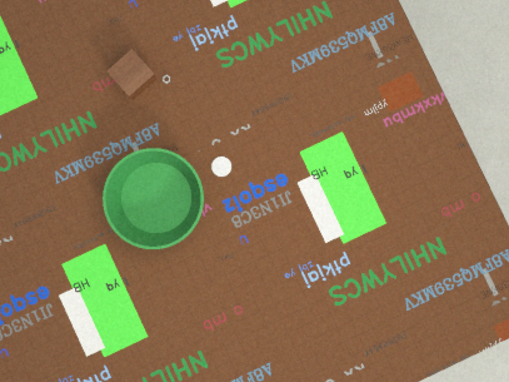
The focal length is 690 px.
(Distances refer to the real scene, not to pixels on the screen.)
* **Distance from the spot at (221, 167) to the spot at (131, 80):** 159 mm
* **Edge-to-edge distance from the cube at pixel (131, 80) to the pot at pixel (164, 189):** 69 mm
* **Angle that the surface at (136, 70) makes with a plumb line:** 90 degrees
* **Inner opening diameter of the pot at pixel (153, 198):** 115 mm
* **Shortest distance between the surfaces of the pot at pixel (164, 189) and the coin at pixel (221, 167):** 31 mm
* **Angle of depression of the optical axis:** 87 degrees
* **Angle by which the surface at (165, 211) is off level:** 0 degrees
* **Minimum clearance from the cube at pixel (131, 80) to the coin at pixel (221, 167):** 127 mm
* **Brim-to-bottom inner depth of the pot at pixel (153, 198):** 47 mm
